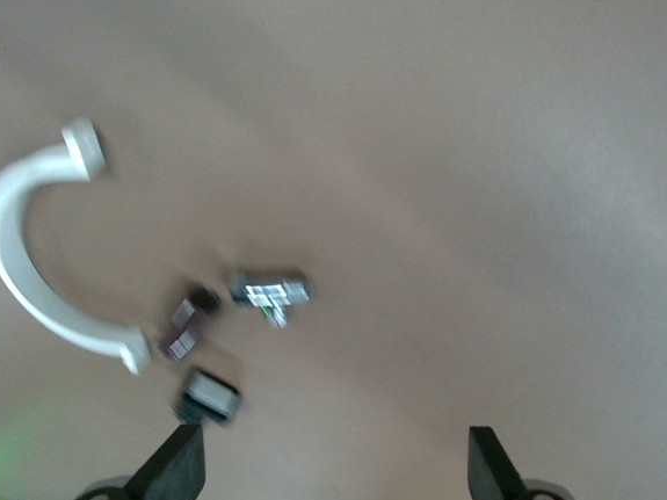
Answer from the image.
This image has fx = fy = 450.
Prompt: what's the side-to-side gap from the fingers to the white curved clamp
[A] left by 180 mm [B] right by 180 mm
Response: A

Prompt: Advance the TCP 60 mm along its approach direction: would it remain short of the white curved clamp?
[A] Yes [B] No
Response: A

